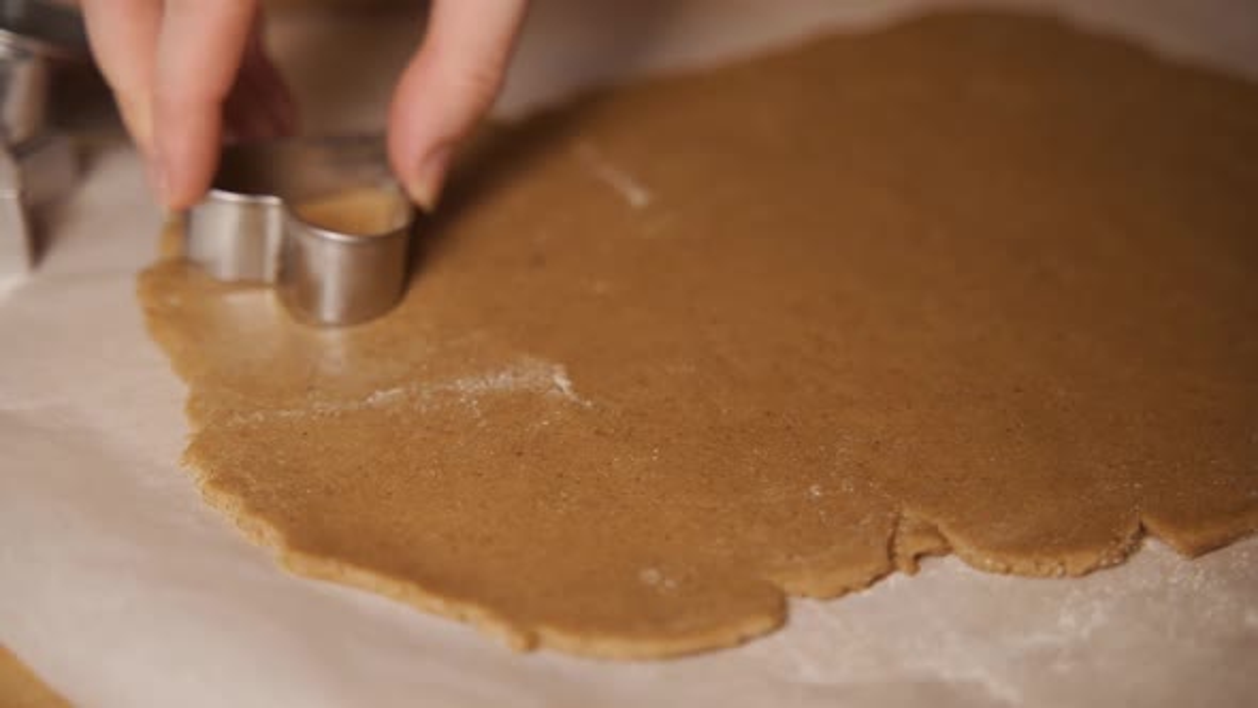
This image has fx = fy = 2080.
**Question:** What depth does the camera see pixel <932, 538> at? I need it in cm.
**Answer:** It's about 40.3 cm away.

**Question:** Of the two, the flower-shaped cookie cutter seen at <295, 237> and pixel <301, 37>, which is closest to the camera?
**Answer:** The flower-shaped cookie cutter seen at <295, 237> is in front.

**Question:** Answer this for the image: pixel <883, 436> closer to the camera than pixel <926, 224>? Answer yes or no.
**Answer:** Yes

